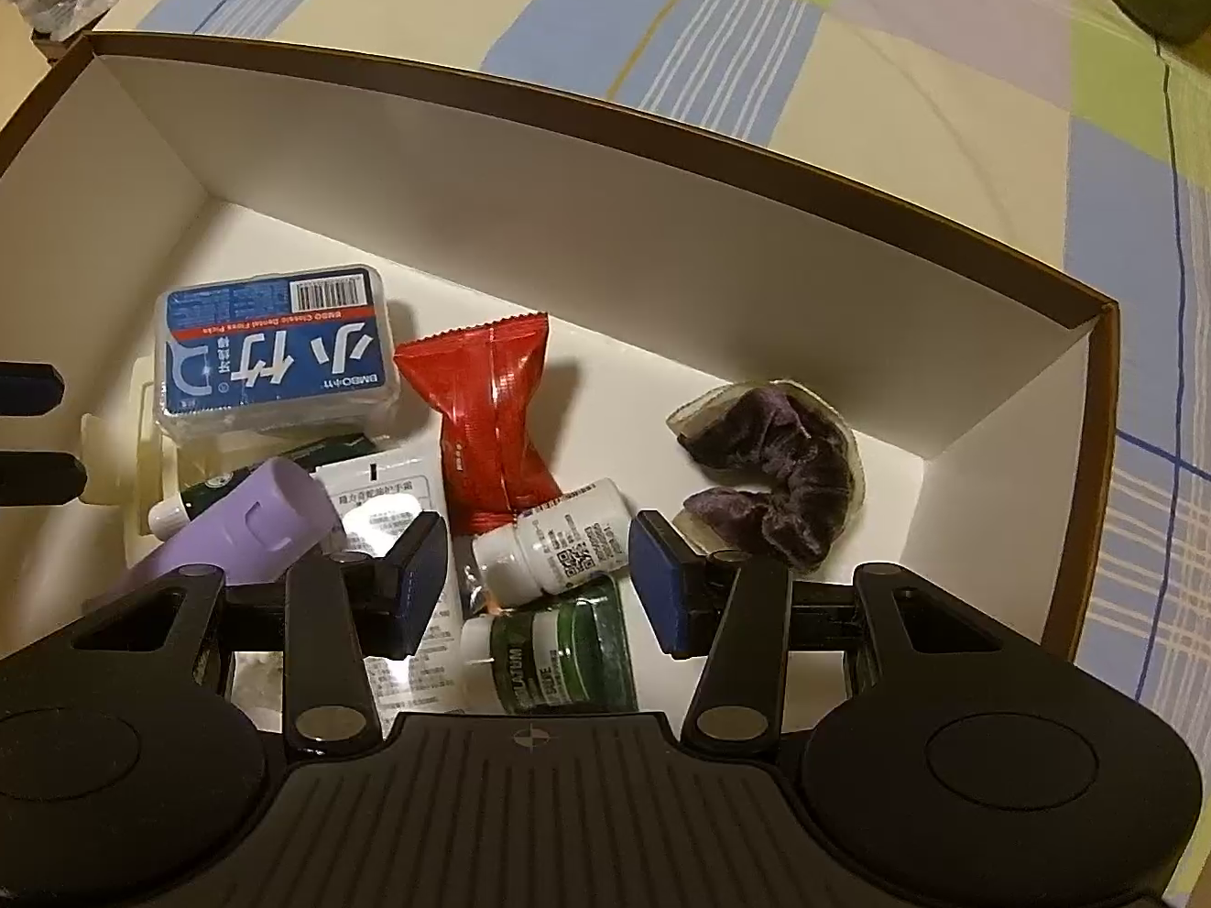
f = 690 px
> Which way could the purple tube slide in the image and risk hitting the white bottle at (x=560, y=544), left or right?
right
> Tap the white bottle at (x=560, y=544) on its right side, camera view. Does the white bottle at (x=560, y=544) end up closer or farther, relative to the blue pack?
closer
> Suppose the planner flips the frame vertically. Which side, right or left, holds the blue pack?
left
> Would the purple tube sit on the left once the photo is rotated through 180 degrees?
no
